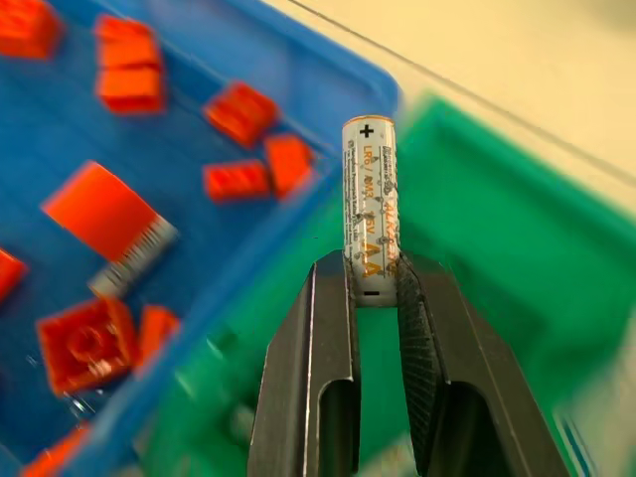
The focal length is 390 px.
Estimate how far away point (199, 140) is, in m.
0.22
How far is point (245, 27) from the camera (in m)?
0.21
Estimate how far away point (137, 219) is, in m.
0.19
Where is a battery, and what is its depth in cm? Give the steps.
Location: (370, 186)
Opposite edges: (369, 115), (373, 306)
Size in pixels = sqrt((373 - 369)^2 + (306 - 115)^2) = 191 px
Physical size ≈ 5.0 cm
Distance from the camera = focal length * physical size / size in pixels = 390 * 5.0 / 191 = 10.2 cm
